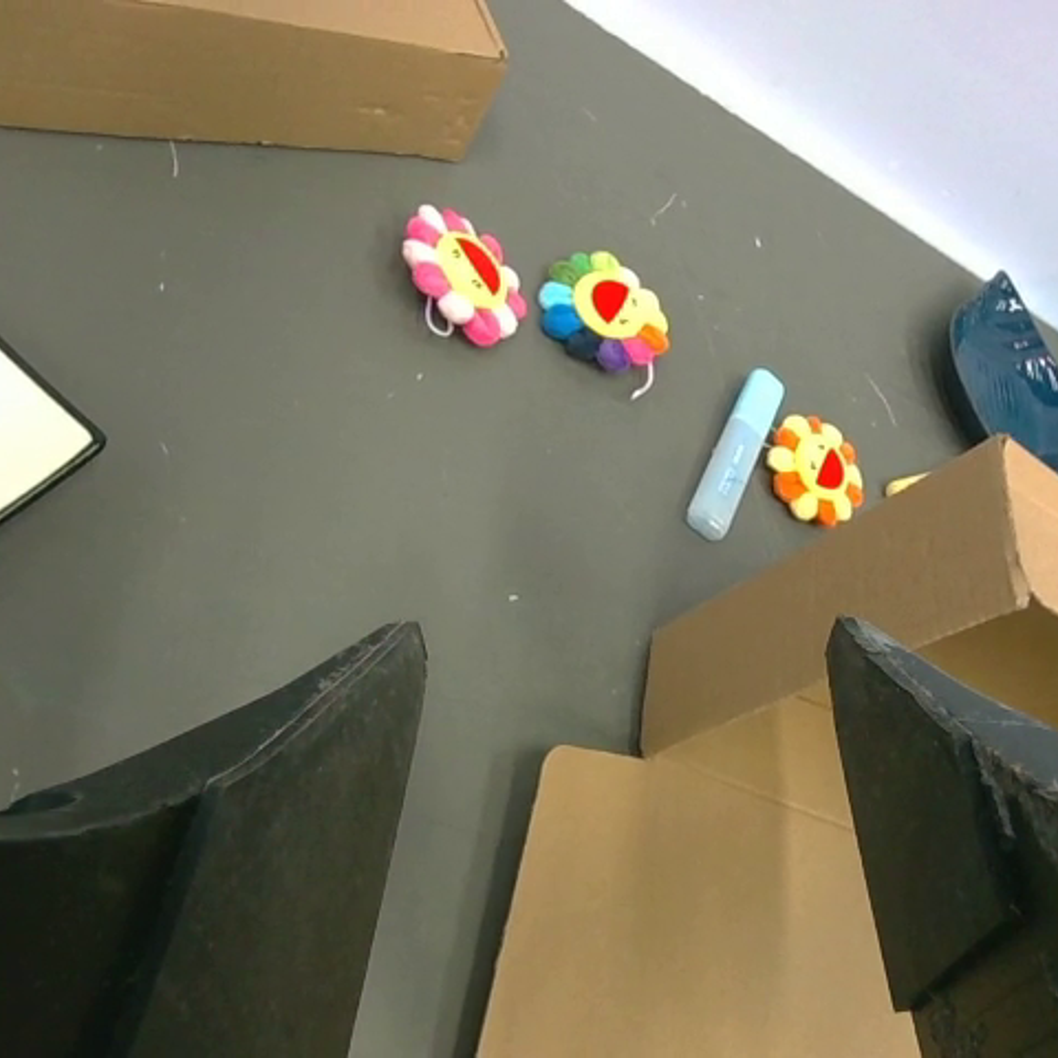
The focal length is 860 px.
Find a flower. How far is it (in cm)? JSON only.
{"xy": [461, 274], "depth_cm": 38.5}
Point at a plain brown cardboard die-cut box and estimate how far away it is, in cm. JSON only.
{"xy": [691, 915], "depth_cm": 35.4}
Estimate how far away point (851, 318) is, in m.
0.604
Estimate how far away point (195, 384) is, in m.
0.319
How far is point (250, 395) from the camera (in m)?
0.331
